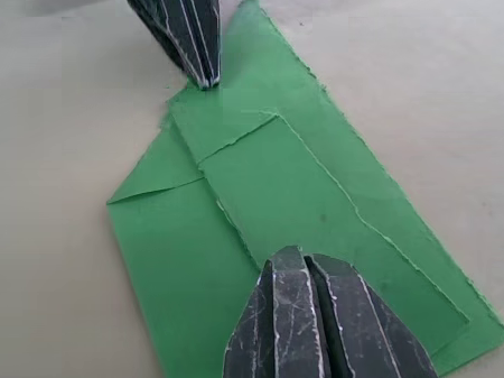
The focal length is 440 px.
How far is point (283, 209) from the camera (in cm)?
11.9
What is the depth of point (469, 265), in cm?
10.8
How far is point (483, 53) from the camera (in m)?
0.150
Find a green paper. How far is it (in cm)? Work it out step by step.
Pixel: (282, 174)
Endpoints: (153, 339), (380, 166)
Span in the image = sqrt((380 - 153)^2 + (339 - 166)^2) = 285 px
Real span: about 7.6 cm
Distance = focal length * real span / span in the image = 440 * 7.6 / 285 = 11.7 cm
